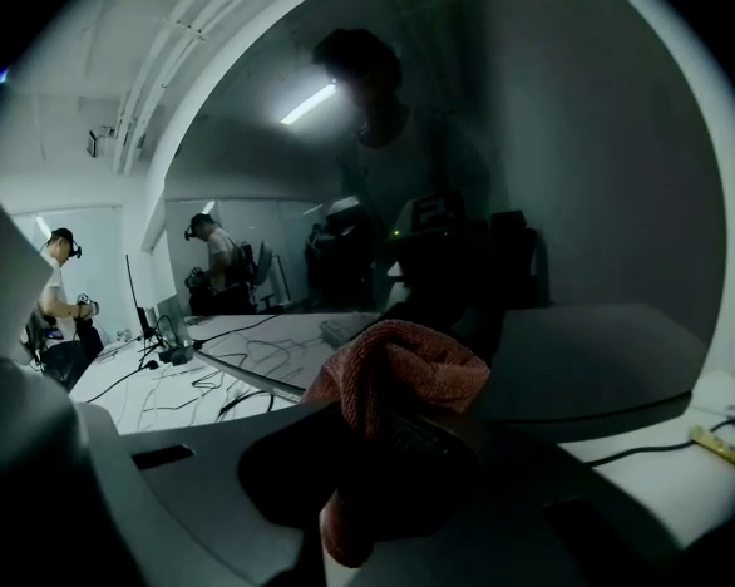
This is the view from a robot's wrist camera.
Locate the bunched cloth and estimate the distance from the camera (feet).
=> (396, 361), 0.3 ft
